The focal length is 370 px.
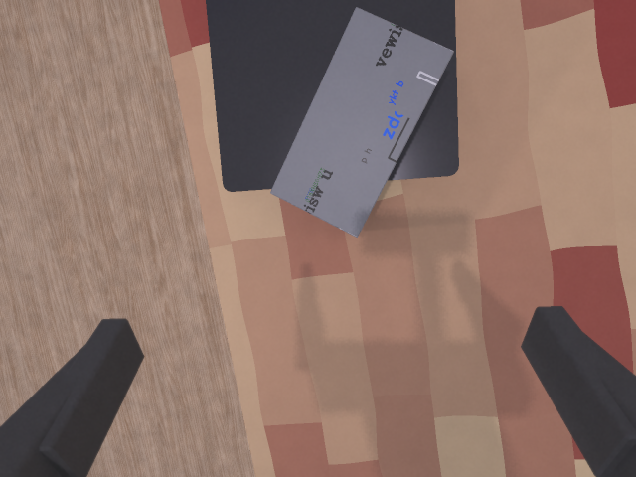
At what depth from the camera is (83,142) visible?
4.407ft

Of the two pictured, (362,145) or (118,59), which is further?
(118,59)

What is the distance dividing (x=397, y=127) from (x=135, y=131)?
4.197 feet

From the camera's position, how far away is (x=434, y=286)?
0.348m

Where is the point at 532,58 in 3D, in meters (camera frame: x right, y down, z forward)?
(0.183, -0.154, 0.313)

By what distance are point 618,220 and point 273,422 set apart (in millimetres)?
380

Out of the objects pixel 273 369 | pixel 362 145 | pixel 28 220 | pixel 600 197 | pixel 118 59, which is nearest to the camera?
pixel 362 145

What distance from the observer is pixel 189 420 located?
4.620ft

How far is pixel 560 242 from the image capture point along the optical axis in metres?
0.326

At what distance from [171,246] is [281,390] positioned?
1080 millimetres

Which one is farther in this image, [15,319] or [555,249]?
[15,319]

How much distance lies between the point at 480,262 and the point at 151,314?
132.5cm

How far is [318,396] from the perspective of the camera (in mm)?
380

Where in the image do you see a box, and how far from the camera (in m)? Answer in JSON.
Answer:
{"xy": [360, 120], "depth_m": 0.287}

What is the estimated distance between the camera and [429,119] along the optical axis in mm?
330

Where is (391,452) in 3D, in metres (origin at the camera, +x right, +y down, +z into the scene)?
(0.074, 0.218, 0.374)

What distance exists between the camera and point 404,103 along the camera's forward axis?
280 mm

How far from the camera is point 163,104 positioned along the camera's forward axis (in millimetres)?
1279
